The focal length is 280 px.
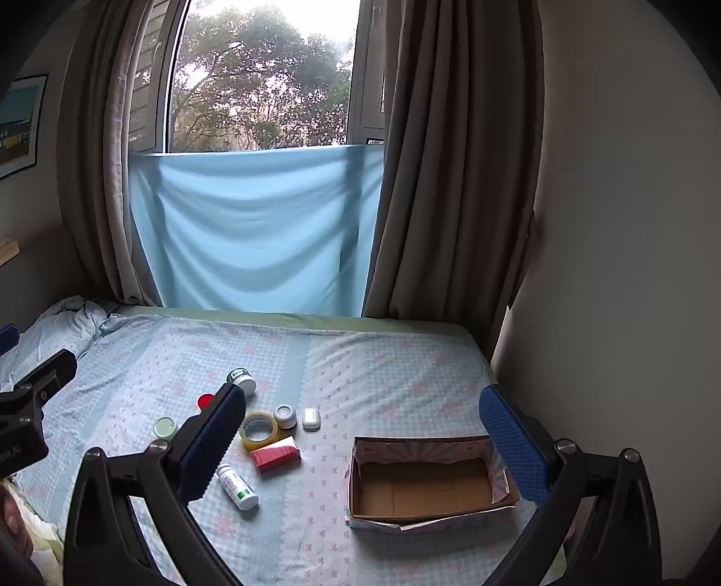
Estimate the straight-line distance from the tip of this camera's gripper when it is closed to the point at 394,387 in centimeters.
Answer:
65.6

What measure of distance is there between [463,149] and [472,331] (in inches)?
28.09

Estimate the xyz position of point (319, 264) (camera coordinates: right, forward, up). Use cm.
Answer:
(-18.0, 117.6, 18.9)

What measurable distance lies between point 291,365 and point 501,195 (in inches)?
35.36

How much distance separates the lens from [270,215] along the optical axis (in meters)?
1.055

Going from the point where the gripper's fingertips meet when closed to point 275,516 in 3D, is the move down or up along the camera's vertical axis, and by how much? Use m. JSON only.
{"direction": "down", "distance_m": 0.380}

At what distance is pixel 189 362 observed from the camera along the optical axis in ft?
2.464

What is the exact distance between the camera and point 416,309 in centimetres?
107.9

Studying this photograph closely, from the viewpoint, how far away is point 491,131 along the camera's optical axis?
0.726m

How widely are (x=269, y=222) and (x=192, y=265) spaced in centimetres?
46.4

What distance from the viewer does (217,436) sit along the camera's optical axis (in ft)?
0.272

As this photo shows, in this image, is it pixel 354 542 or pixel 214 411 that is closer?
pixel 214 411

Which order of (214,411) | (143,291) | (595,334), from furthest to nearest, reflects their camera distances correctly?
(143,291) → (595,334) → (214,411)

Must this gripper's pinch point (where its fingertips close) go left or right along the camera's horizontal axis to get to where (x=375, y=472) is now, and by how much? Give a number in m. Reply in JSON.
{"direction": "right", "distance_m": 0.029}

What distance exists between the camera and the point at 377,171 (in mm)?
989

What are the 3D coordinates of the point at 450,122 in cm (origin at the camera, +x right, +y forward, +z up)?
(28.8, 71.0, 59.8)

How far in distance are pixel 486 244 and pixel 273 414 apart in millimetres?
897

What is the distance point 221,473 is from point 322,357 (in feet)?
1.537

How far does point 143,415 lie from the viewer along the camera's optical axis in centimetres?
54.5

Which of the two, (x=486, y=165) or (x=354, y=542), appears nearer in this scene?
(x=354, y=542)

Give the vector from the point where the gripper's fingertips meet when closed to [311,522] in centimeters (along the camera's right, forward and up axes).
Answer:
(-10.0, 28.9, -38.7)

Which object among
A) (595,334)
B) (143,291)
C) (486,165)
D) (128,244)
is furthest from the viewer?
(143,291)

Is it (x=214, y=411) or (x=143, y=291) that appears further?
(x=143, y=291)

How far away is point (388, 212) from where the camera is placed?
2.878 feet

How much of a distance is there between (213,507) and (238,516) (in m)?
0.060

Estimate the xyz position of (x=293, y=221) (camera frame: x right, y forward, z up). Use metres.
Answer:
(-0.279, 1.075, 0.355)

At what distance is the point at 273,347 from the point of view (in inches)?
33.86
